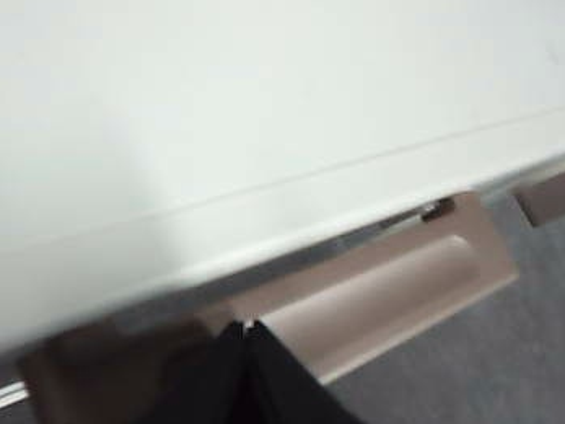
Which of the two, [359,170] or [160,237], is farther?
[359,170]

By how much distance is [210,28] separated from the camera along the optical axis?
0.147 meters

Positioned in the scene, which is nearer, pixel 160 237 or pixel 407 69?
pixel 160 237

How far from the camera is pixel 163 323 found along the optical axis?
13.2 cm

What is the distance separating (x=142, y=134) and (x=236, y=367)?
45mm

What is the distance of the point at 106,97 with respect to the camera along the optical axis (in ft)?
0.416

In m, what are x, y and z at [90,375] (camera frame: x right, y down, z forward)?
(-0.031, 0.027, 0.120)

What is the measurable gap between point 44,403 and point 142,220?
3.3 centimetres

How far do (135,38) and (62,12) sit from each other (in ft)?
0.046

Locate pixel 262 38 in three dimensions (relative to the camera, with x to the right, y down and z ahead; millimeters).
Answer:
(-4, -37, 155)

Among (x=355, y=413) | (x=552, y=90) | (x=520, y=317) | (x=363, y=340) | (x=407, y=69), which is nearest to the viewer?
(x=363, y=340)

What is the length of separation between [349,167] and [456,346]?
0.339 meters

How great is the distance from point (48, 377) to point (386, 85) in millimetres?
101

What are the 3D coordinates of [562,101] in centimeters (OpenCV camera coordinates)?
(8.2, -3.2, 22.0)

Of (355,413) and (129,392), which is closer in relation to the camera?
(129,392)

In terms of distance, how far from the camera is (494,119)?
19.6cm

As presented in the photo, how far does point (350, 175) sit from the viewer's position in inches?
6.15

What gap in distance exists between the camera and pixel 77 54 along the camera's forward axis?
12.7cm

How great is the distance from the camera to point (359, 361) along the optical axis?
155 millimetres

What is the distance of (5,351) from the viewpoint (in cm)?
10.8

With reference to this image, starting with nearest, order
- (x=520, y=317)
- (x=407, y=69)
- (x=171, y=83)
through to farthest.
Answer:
1. (x=171, y=83)
2. (x=407, y=69)
3. (x=520, y=317)

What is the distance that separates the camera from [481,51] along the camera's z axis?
0.203 meters

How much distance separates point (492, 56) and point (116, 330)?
0.134 metres
